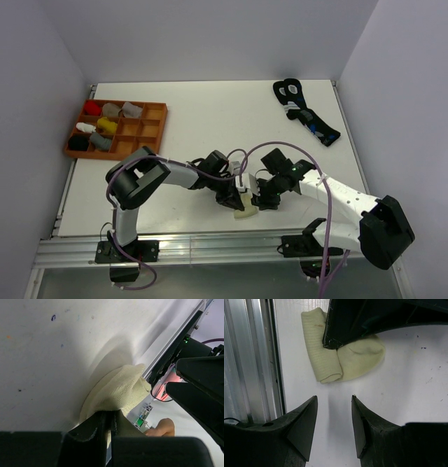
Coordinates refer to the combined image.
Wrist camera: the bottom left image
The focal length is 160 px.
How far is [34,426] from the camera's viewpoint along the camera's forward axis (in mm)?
84

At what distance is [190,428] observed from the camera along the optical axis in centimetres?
113.1

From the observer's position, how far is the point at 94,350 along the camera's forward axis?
90mm

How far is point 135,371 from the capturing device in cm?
13.1

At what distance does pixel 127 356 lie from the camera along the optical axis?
141 millimetres

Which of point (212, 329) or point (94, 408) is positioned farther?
point (212, 329)

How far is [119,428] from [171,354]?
25.6 cm

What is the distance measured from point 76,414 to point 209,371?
4.35 inches

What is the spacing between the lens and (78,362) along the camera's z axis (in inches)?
3.28

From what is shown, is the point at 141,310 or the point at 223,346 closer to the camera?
the point at 141,310

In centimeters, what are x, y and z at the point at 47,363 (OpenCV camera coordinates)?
(-2.7, -0.8, 6.6)

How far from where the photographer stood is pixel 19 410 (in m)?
0.068

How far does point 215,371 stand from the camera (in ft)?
0.396

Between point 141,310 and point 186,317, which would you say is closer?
point 141,310

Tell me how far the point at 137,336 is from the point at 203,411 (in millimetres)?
98

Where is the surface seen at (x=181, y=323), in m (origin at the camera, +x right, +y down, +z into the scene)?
(0.118, -0.103, 0.262)

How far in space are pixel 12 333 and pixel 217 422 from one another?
17.0cm
